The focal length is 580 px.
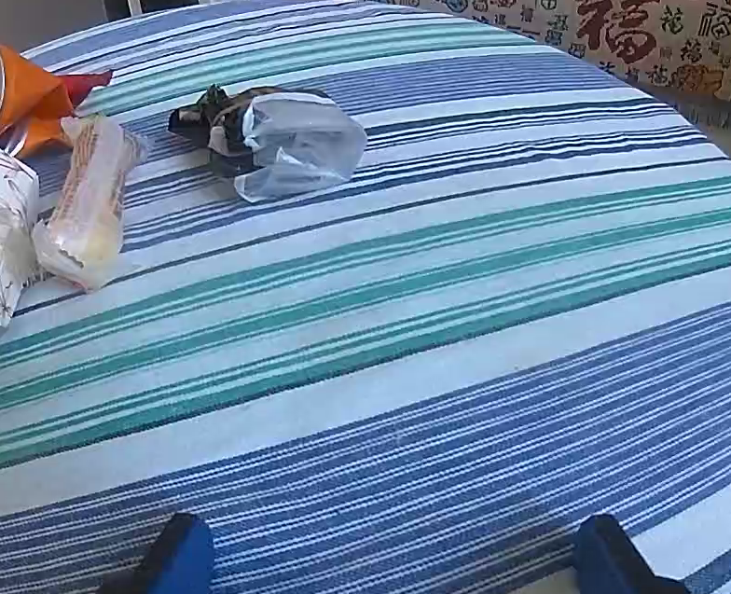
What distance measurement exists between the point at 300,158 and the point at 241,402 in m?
0.08

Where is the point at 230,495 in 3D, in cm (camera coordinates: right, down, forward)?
(-3.1, 4.5, 12.4)

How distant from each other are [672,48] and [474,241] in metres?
0.72

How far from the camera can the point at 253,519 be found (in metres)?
0.12

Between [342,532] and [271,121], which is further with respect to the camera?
[271,121]

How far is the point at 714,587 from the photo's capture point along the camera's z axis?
0.328 feet

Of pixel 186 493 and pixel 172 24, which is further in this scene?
pixel 172 24

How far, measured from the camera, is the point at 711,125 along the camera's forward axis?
744mm

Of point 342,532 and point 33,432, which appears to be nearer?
point 342,532

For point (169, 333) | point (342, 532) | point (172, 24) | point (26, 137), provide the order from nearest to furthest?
point (342, 532)
point (169, 333)
point (26, 137)
point (172, 24)

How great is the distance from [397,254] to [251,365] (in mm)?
59

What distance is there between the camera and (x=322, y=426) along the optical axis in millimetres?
137

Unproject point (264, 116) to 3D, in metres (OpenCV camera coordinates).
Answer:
(-0.033, -0.060, 0.181)

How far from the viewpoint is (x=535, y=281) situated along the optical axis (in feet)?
0.56

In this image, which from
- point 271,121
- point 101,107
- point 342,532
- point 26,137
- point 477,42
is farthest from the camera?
point 477,42

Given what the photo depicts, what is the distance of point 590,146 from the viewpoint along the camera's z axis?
0.22 m

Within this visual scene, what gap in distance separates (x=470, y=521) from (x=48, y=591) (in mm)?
100

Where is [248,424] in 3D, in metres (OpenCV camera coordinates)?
(-0.029, 0.031, 0.138)

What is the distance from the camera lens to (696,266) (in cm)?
17.3

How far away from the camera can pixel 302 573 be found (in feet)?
0.36

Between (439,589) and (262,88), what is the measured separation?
192 millimetres

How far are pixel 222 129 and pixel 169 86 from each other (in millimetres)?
117

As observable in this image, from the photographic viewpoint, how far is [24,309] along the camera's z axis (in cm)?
17.2
